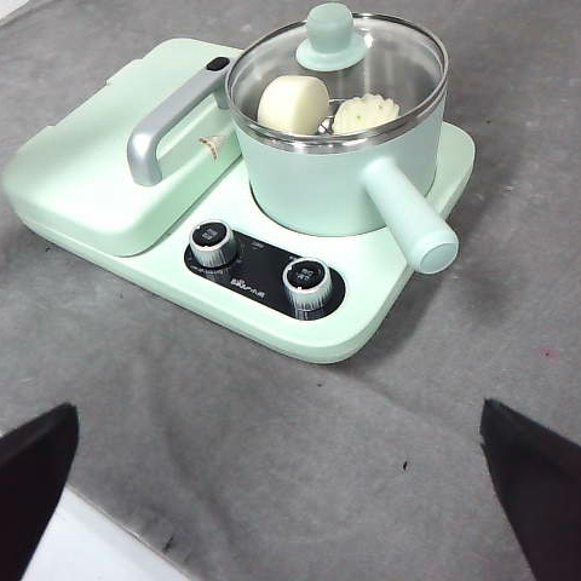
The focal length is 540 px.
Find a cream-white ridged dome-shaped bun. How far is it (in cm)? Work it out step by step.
Pixel: (367, 114)
Edge pixels: (333, 123), (395, 101)
Size in the image = √((395 − 333)² + (123 − 101)²) = 66 px
Physical size ≈ 4.7 cm
Depth = focal length × physical size ÷ size in the image = 540 × 4.7 ÷ 66 = 38.5 cm
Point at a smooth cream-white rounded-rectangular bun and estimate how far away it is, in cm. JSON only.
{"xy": [293, 104], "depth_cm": 41.0}
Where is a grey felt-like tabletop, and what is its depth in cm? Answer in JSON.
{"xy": [558, 243], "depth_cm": 44.7}
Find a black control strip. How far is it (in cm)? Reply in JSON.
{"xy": [256, 286], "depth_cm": 39.5}
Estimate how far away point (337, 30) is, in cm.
36.1
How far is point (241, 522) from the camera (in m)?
0.349
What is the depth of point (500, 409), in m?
0.115
